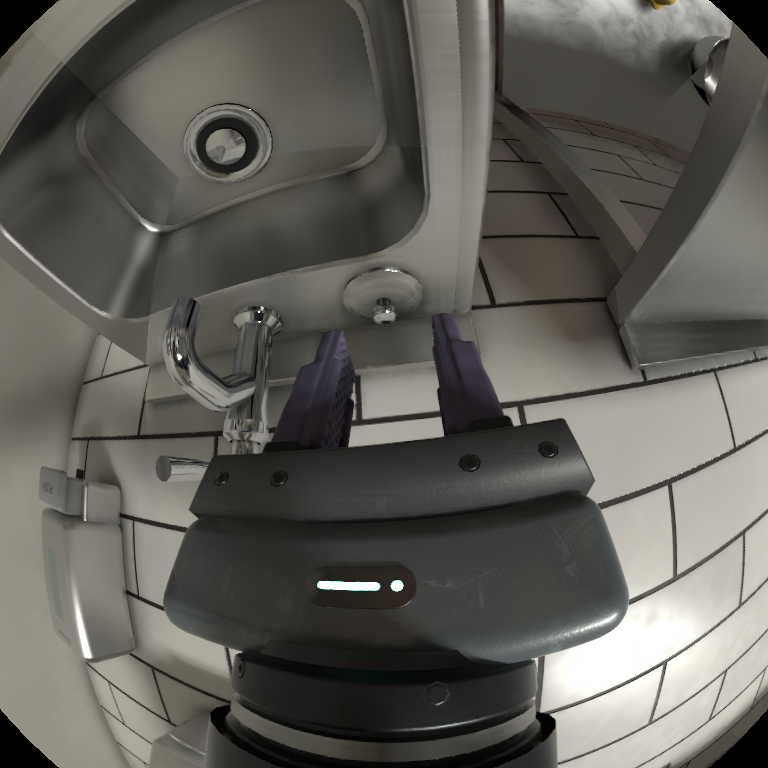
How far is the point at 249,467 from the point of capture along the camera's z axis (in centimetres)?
7.0

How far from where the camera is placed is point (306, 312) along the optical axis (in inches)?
10.31

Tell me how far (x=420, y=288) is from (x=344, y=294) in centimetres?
6.1

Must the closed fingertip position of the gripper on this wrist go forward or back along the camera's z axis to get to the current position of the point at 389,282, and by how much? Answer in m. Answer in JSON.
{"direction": "forward", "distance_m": 0.071}

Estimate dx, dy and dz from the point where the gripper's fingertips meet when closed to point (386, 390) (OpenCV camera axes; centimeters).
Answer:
(-0.1, 2.5, 12.4)

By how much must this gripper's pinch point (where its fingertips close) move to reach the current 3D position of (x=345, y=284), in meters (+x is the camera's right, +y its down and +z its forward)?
(-0.034, -0.060, 0.080)

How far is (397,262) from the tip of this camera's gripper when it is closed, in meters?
0.09

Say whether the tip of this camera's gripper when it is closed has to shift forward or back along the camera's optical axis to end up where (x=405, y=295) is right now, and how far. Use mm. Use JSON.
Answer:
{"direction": "forward", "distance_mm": 87}

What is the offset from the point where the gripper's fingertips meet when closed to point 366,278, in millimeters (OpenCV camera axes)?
(-17, -60, 67)

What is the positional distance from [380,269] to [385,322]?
44 millimetres

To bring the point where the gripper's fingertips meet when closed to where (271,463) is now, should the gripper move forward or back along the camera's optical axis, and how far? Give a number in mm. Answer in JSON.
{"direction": "back", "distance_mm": 82}

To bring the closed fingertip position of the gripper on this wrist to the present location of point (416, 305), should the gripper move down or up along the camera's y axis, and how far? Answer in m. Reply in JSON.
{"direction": "up", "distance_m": 0.049}

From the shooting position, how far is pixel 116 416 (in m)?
0.32

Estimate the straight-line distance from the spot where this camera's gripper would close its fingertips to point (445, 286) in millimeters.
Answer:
119

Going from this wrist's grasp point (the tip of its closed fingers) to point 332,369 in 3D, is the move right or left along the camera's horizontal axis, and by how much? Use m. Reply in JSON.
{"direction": "left", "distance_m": 0.024}

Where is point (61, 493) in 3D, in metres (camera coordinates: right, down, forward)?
(-0.355, 0.121, 0.180)

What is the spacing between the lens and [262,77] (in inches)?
5.46

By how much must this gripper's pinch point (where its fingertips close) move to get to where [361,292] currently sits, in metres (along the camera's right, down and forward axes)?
(-0.021, -0.053, 0.080)

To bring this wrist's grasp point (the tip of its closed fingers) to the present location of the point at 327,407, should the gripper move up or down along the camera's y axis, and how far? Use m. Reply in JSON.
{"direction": "down", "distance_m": 0.027}
